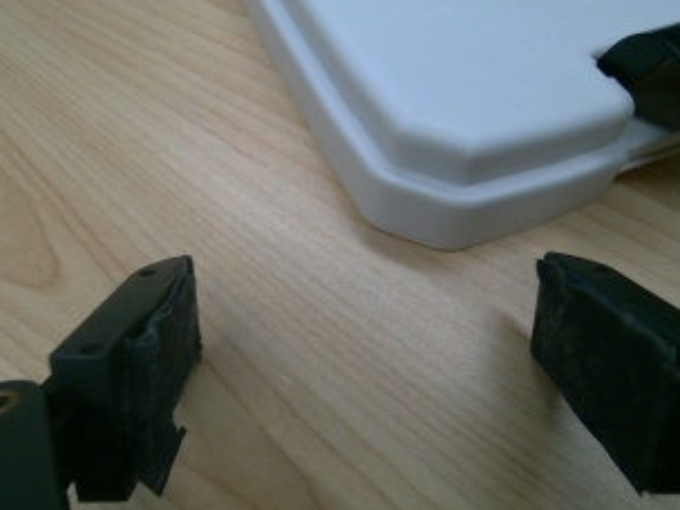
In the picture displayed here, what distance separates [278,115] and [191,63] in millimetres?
35

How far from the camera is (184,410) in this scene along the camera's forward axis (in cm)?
10.2

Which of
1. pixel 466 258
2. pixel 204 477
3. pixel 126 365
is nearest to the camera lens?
pixel 126 365

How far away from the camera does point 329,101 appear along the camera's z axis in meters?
0.12

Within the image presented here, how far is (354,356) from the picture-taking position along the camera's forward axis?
109 mm

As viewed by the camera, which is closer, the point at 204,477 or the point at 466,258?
the point at 204,477

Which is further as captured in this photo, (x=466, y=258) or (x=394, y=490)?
(x=466, y=258)

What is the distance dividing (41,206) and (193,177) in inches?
1.56

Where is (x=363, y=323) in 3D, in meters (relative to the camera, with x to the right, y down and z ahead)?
(0.005, 0.016, 0.112)

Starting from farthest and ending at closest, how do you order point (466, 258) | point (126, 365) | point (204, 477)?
point (466, 258) > point (204, 477) > point (126, 365)

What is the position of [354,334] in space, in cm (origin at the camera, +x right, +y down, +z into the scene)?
(0.3, 1.8, 11.1)

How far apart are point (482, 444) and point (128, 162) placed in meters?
0.11

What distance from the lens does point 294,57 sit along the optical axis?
128mm

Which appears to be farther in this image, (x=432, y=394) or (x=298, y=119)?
(x=298, y=119)

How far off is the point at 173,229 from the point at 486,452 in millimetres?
89

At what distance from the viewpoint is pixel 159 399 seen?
6.9 centimetres

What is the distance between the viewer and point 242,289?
0.12m

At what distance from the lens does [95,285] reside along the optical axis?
0.11m

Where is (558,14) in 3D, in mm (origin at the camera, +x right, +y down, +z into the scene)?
(53, -58, 117)

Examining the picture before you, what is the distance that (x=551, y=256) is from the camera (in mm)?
90

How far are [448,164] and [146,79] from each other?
0.10 metres

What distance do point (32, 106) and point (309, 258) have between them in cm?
9.7

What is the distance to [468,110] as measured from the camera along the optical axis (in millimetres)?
104
